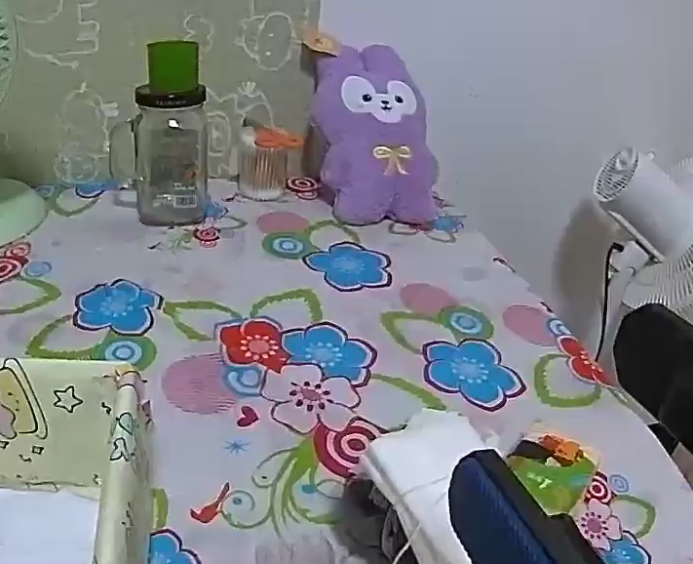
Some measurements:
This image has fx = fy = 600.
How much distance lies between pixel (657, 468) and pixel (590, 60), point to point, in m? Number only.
0.648
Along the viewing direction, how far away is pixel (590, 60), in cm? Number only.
81.6
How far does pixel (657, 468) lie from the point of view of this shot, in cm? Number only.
38.0
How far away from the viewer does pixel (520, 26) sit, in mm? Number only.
761
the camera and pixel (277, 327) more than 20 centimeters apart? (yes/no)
yes
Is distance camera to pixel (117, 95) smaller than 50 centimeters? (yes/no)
no
